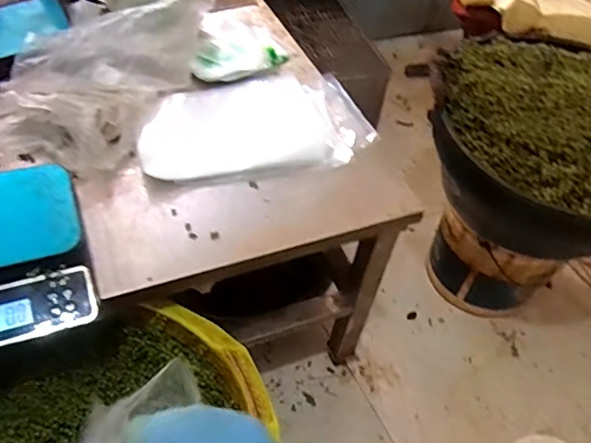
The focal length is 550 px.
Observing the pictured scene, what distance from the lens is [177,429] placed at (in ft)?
0.973

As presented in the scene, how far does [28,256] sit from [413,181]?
3.405ft

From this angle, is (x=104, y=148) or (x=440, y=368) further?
(x=440, y=368)

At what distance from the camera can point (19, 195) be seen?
0.621 m

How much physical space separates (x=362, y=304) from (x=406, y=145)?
2.356 feet

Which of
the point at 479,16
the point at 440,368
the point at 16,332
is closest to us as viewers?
the point at 16,332

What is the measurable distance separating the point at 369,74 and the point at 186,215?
2.860 ft

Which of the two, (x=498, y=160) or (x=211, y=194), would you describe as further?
(x=498, y=160)

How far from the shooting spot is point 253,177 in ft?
2.410

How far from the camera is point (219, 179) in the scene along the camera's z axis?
0.728 m

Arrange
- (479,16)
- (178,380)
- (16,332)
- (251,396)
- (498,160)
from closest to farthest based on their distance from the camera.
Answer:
1. (178,380)
2. (16,332)
3. (251,396)
4. (498,160)
5. (479,16)

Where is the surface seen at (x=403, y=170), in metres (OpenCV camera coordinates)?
(0.277, -0.132, 1.430)

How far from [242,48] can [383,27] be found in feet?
3.495

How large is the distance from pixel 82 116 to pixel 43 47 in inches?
5.30

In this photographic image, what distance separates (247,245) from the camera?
2.219 ft

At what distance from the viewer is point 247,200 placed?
71.0 cm

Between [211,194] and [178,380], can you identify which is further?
[211,194]

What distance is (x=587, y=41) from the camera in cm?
147.0

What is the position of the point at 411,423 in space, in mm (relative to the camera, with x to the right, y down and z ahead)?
(211, 368, 1010)

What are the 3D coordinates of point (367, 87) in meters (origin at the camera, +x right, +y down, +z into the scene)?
(0.185, -0.343, 1.415)

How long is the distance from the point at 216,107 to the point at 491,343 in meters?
0.731

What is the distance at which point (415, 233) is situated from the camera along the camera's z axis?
1.385 m

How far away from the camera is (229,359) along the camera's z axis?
2.031 feet
